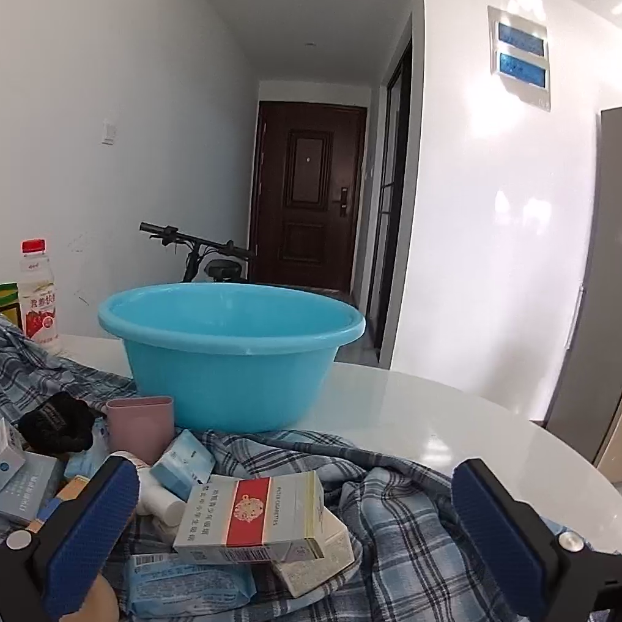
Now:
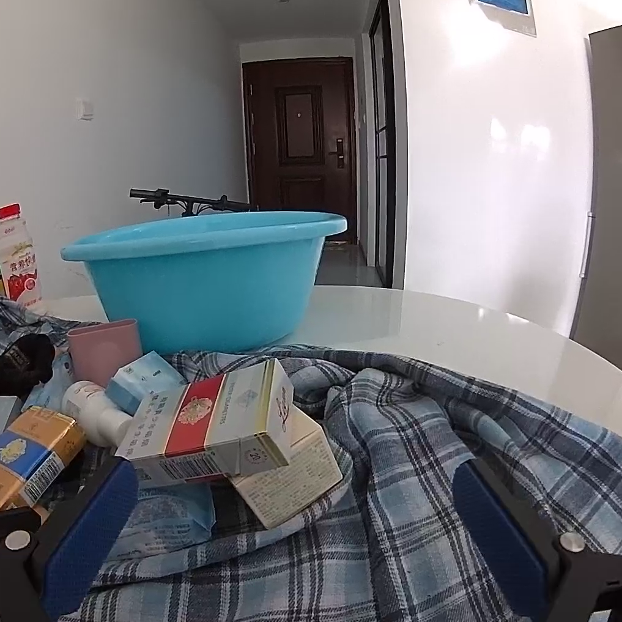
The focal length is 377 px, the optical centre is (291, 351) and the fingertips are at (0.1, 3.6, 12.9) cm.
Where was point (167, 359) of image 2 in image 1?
[199, 437]
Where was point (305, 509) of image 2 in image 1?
[324, 584]
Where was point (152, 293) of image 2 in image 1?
[186, 377]
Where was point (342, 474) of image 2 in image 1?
[354, 558]
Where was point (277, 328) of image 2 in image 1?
[292, 413]
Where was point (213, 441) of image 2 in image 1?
[269, 540]
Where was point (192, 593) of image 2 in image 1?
out of view
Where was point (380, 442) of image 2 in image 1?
[384, 534]
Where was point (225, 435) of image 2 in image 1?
[280, 536]
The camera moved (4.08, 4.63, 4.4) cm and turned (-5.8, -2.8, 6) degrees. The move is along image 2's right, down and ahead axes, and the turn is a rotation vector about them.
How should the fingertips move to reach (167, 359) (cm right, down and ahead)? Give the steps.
Match in image 1: (199, 437)
Lens distortion: small
Corrected for the turn = (199, 437) rotated by (5.8, 2.8, -6) degrees = (227, 405)
Disparity in x = 227 - 167 = 60 px
Pixels from centre = 227 - 291 = -64 px
Depth = (focal length * move right - pixels from centre * move ahead) / disparity = (377 * 4.08 - (-64) * 4.4) / 60 = (1538.16 - (-281.6)) / 60 = 1819.76 / 60 = 30.3 cm
Right of the camera: about -10.4 cm
Down from the camera: about 0.6 cm
From the fingertips = (right, down, depth) - fingertips = (-10.4, 0.6, 30.3) - (0.1, 3.6, 12.9) = (-10.5, -3.0, 17.4) cm
Between the fingers? no
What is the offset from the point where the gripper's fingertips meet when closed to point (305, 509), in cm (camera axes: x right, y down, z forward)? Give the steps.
Match in image 1: (324, 584)
Lens distortion: too large to triangulate
Estimated depth: about 18.7 cm
Right of the camera: about 0.7 cm
Down from the camera: about 8.4 cm
From the fingertips = (right, down, depth) - fingertips = (0.7, 8.4, 18.7) - (0.1, 3.6, 12.9) = (0.6, 4.8, 5.8) cm
Between the fingers? no
